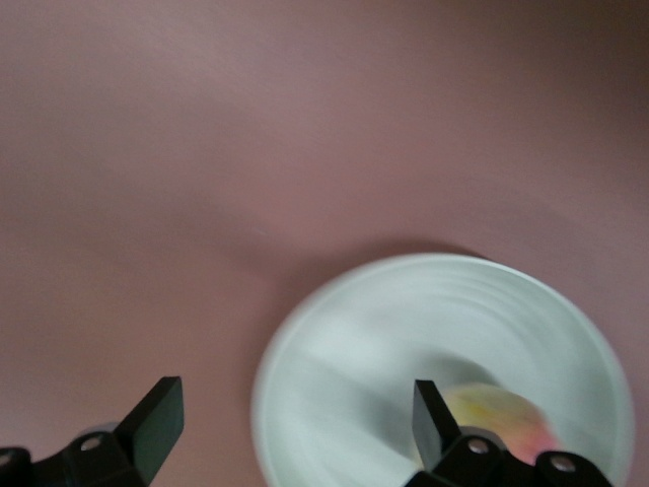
I need the actual distance from the peach at (x=496, y=416) to the spot at (x=128, y=213), not the on-screen one. Use inches. Spell it out.
Ten inches.

Is the peach at (x=496, y=416) in front of the spot at (x=239, y=384), as seen from the camera?
Yes.

Less than 20 inches between the lens and the spot at (x=257, y=167)?
Yes.

The spot at (x=128, y=213): more than 5.1 inches from the lens or not?
Yes.

